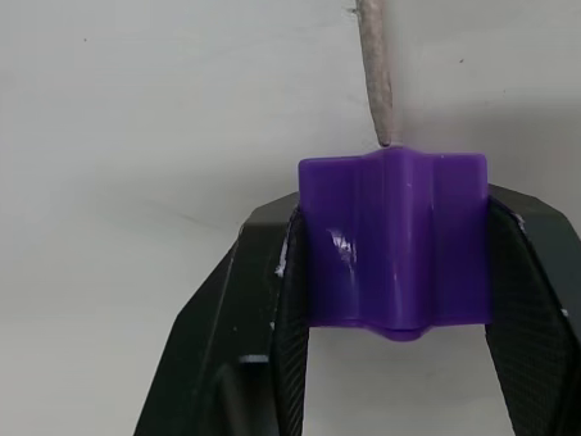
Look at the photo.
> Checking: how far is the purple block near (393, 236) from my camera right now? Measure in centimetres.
approx. 7.6 cm
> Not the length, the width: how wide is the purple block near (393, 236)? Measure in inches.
approx. 1.1 in
